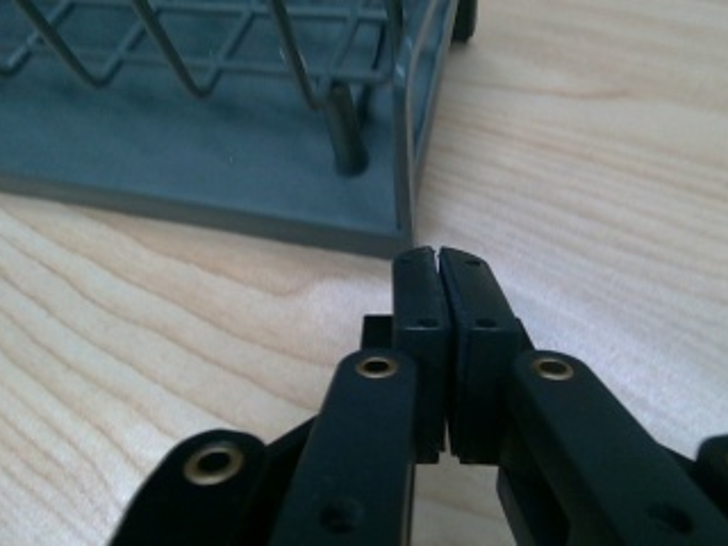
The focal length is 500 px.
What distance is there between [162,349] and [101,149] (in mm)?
78

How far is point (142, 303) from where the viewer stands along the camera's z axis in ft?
0.47

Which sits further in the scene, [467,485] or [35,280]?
[35,280]

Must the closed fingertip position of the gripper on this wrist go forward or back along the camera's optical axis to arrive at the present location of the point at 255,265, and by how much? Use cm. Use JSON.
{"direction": "forward", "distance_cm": 3.2}

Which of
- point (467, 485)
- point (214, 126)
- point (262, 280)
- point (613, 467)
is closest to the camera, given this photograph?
point (613, 467)

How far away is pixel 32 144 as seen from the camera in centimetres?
17.5

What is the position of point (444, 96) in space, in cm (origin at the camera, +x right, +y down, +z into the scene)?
(2.7, -5.9, 16.3)

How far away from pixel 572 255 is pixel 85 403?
0.13 meters

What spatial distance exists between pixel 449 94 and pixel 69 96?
5.32 inches

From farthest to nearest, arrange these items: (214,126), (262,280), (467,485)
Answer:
1. (214,126)
2. (262,280)
3. (467,485)

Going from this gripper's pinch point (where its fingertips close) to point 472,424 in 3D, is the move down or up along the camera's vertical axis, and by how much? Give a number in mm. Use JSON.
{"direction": "down", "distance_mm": 17}

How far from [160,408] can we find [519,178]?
116 mm

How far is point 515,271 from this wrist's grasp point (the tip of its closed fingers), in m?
0.03

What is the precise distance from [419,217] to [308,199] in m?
0.03

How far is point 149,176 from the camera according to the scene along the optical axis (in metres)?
0.16

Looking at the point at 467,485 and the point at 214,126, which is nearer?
the point at 467,485

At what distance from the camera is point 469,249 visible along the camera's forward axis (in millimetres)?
135

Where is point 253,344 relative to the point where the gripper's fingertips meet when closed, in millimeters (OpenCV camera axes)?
(-45, 12, 20)

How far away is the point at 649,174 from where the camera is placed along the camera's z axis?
13.8 cm

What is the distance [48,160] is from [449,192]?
133 mm

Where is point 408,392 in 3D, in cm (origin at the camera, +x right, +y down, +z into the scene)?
(0.6, 1.6, 6.5)

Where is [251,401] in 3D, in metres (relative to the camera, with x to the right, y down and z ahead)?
(-0.028, 0.032, 0.125)

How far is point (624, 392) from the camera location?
0.11m

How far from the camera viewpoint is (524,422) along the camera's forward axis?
0.216 ft

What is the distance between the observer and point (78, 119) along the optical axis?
0.581 feet

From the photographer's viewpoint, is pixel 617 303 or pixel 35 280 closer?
pixel 617 303

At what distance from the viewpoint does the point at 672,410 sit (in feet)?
0.35
